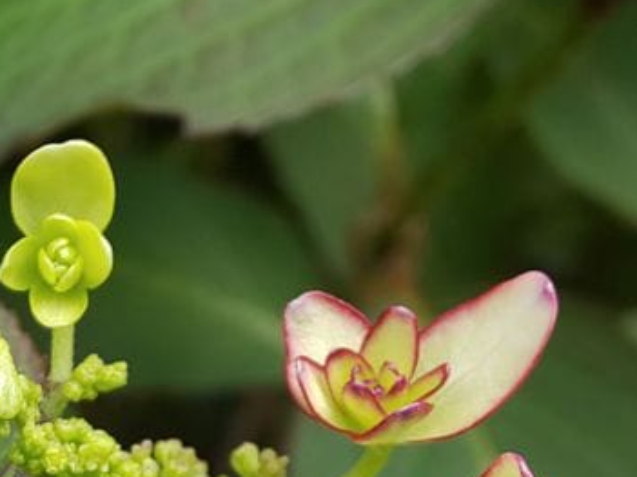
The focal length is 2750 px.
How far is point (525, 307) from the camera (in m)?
0.226
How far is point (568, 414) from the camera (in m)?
0.388
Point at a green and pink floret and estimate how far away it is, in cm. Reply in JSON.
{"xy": [416, 361], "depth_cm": 22.9}
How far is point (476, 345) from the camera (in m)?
0.228
